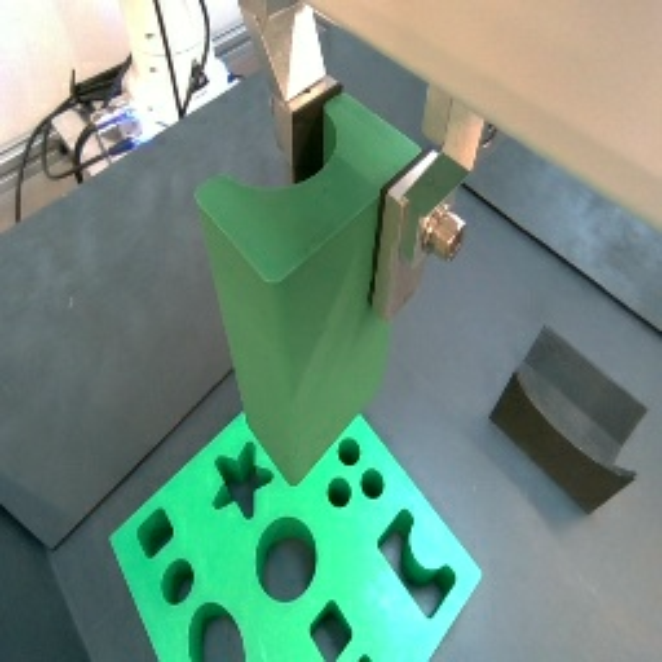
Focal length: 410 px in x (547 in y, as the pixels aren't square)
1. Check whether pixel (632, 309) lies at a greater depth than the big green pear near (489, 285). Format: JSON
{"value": null}
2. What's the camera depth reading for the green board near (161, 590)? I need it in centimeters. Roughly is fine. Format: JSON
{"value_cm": 33}
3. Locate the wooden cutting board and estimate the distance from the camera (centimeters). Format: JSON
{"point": null, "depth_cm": null}
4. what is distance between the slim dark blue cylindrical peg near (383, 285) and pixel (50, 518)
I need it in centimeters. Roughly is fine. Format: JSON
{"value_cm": null}
